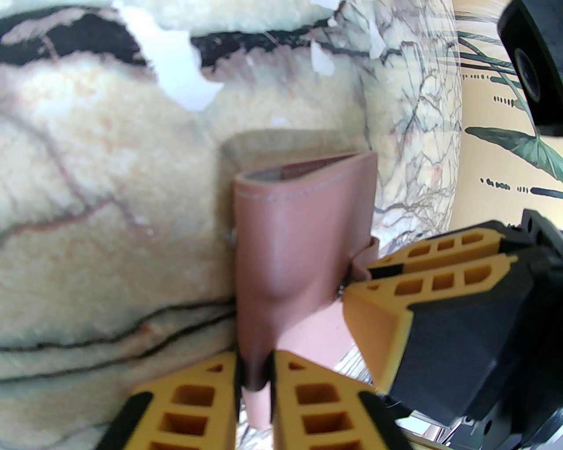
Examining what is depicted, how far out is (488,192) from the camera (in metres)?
0.483

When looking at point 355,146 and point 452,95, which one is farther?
point 452,95

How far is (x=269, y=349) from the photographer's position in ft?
0.270

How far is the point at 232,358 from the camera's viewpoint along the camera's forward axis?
0.264 feet

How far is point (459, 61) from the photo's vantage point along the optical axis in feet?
1.313

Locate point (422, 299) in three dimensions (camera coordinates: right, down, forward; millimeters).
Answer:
(47, 24, 69)

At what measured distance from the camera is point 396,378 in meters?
0.073

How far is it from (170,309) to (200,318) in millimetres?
11

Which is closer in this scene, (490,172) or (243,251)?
(243,251)

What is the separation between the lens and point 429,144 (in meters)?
0.226

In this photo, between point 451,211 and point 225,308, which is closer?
point 225,308

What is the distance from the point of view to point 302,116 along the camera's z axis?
8.8 cm

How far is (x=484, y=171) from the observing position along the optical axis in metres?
0.479

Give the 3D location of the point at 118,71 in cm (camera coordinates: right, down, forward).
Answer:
(-2.6, -2.8, 4.6)

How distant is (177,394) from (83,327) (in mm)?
31

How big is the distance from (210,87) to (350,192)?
0.188ft

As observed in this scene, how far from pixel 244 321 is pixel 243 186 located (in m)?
0.038

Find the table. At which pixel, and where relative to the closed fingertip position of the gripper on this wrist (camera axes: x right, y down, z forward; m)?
(88, 176), offset (-0.026, -0.053, -0.044)

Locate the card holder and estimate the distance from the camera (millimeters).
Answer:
(299, 229), 72 millimeters
